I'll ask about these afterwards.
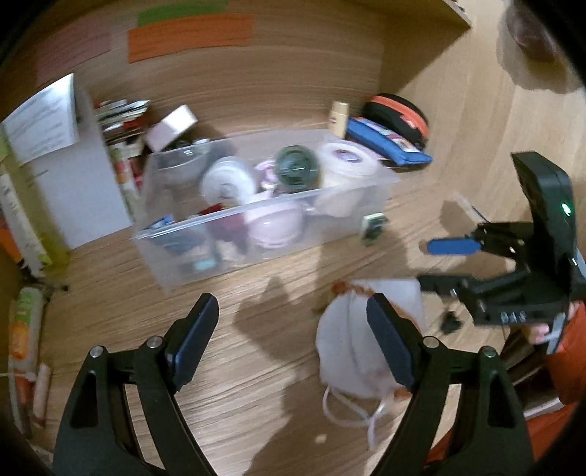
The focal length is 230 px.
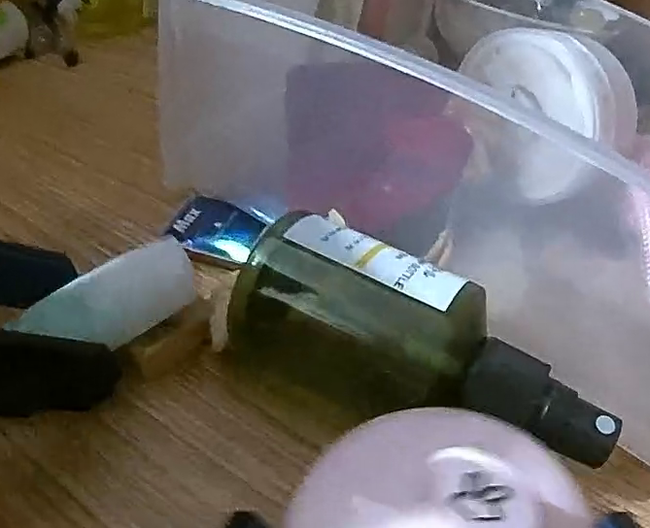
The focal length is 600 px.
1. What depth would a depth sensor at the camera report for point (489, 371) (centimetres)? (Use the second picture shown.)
12.3
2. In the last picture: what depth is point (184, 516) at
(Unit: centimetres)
12.5
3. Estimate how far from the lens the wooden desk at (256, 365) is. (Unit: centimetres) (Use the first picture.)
14.5
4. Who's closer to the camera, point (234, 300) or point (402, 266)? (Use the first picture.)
point (234, 300)
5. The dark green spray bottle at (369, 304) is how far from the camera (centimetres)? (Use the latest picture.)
12.7
